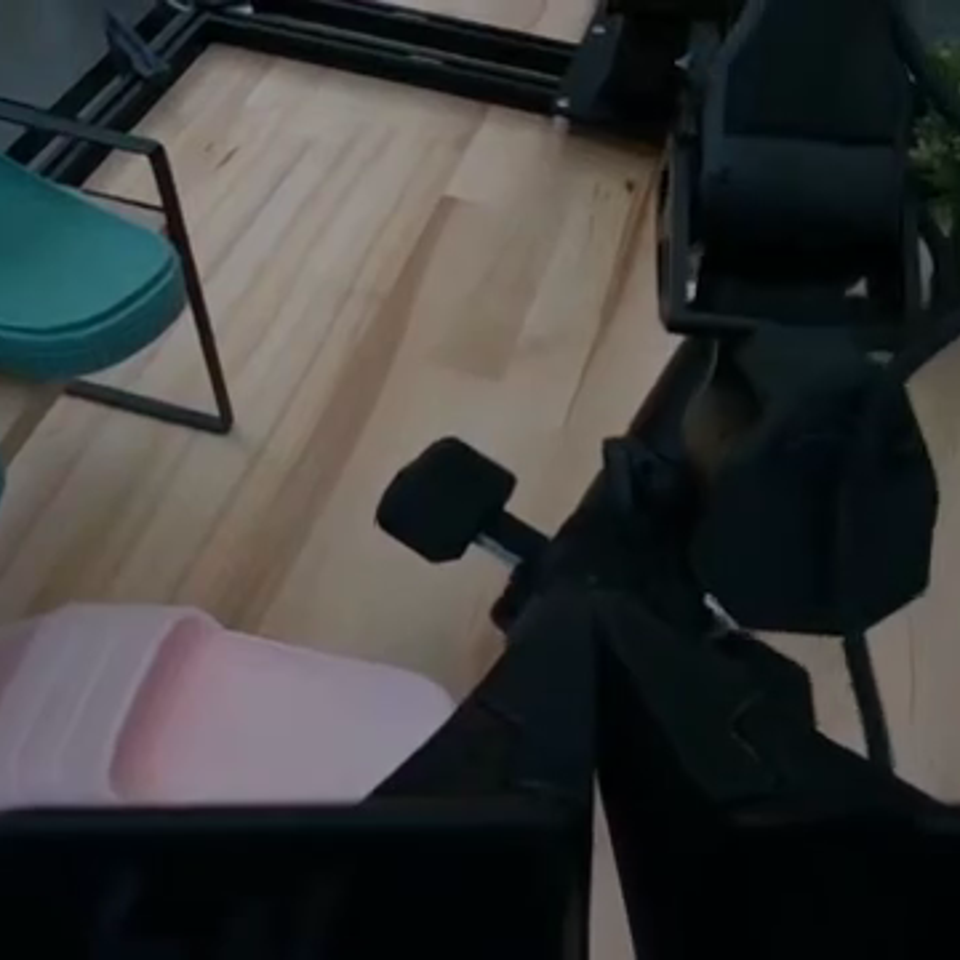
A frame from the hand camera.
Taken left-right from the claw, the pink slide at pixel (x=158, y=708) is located 0.182 m to the left.
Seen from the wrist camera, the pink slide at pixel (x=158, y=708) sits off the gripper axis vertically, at 0.187 m down.
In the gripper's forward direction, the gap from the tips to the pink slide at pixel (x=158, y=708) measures 0.259 m.
